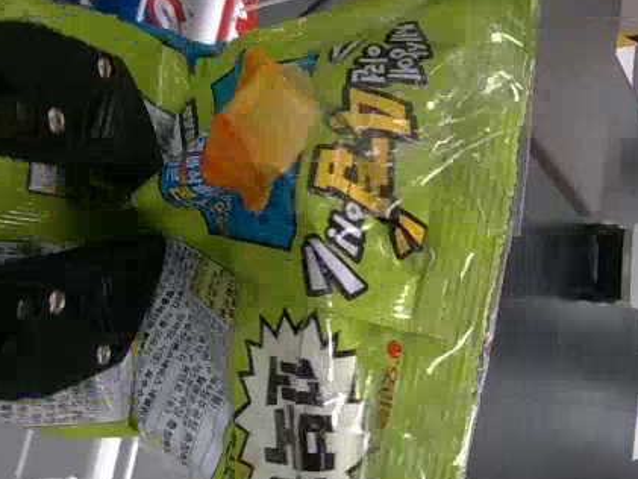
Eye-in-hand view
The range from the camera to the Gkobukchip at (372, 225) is 122 millimeters.
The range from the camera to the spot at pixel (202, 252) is 150 millimeters.
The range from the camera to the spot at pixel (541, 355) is 3090 millimeters.
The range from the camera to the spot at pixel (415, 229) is 125 millimeters.
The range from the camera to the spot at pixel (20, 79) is 121 millimeters.
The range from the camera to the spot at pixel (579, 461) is 3522 millimeters.
